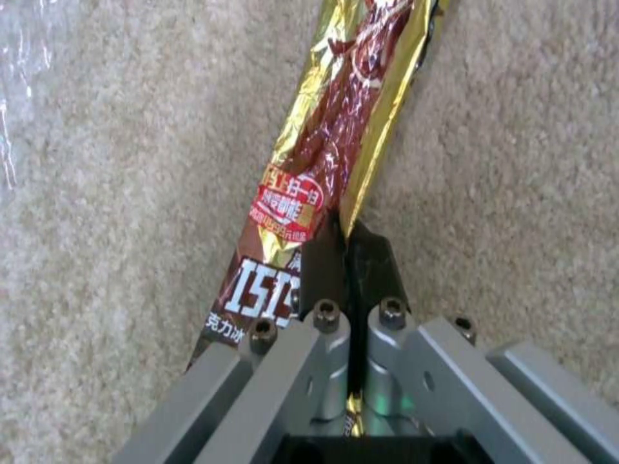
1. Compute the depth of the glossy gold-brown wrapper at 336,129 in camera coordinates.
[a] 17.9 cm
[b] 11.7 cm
b
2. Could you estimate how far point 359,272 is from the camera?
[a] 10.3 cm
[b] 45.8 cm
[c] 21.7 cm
a
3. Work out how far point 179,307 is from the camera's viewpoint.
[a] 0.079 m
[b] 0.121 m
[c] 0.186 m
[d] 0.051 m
b
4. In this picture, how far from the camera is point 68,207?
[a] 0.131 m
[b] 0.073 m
a
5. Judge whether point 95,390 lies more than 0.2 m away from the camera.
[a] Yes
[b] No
b
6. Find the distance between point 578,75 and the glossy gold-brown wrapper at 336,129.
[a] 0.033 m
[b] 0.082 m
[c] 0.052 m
b
